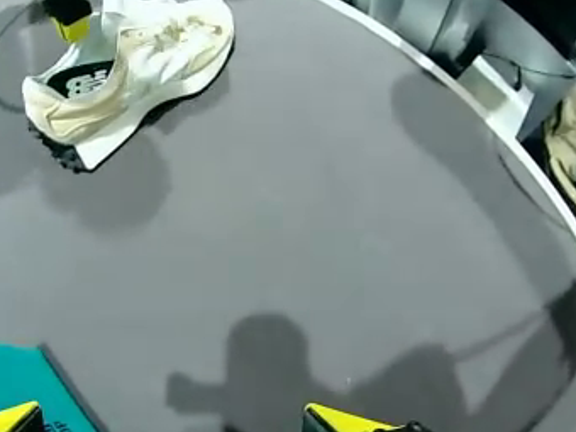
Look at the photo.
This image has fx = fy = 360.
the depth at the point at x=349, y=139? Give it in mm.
405

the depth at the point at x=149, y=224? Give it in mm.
331

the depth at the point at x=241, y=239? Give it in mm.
337

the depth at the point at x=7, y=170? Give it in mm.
335

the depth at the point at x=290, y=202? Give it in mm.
360

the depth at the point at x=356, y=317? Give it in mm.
323

